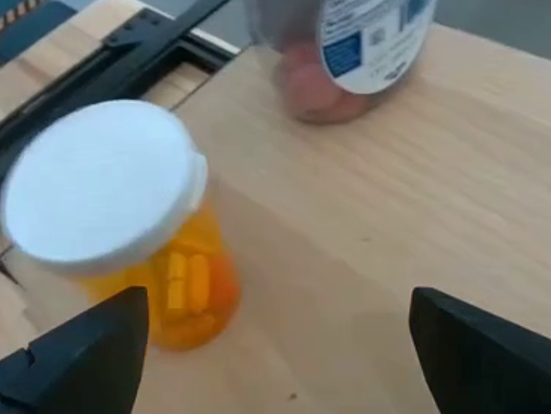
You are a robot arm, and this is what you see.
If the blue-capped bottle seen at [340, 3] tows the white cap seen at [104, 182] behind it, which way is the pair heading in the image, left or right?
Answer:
right
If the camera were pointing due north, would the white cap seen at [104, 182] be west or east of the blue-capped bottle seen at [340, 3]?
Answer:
west
